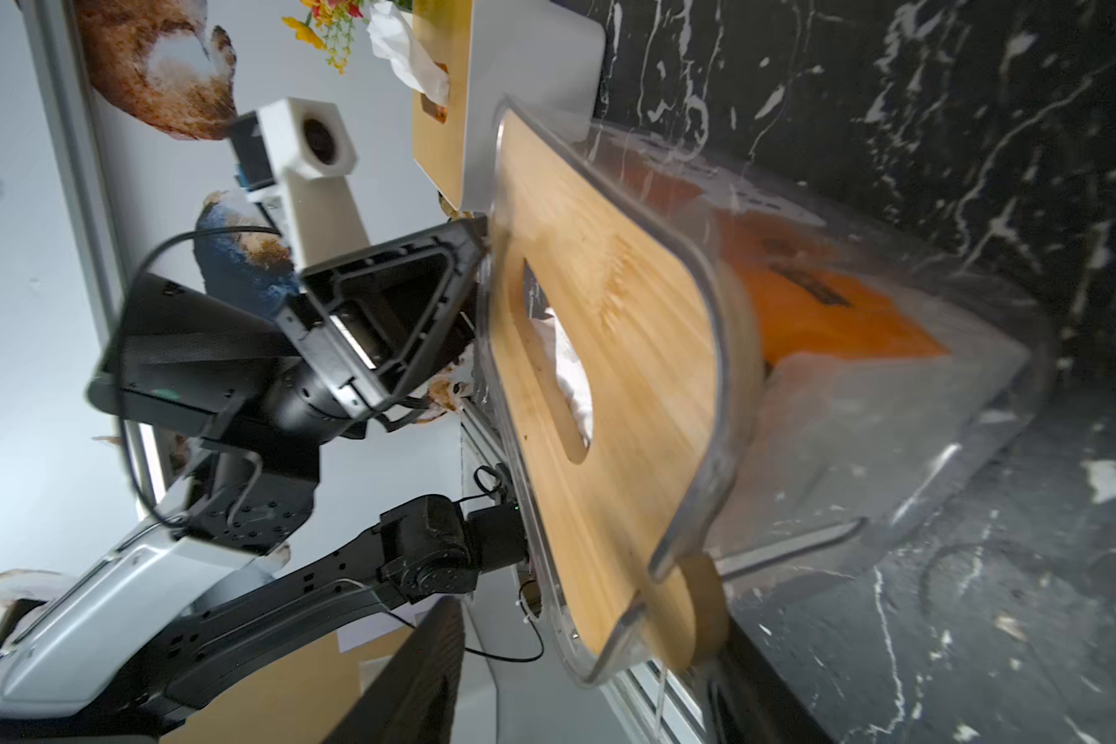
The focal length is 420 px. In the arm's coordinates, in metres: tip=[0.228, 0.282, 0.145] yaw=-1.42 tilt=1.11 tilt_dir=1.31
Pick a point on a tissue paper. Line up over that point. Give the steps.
Tissue paper: pixel (394, 44)
Where the gripper would land: (889, 506)
Offset right in the image: about -0.245 m
Offset up in the image: about 0.239 m
Image right, in the arm's axes = (cos(yaw), sin(yaw)) = (cos(-1.42), sin(-1.42)) = (0.150, -0.989)
Image up, in the arm's axes = (-sin(yaw), cos(yaw)) = (0.989, 0.150)
Move = offset right * image right + offset up * image up = -0.245 * (0.150, -0.989) + 0.239 * (0.989, 0.150) = (0.200, 0.278) m
New position = tip + move = (0.228, 0.282) + (0.200, 0.278) = (0.428, 0.560) m
Distance to move = sqrt(0.200^2 + 0.278^2) = 0.342 m
Lined up already (within 0.02 m)? 0.342 >= 0.02, so no
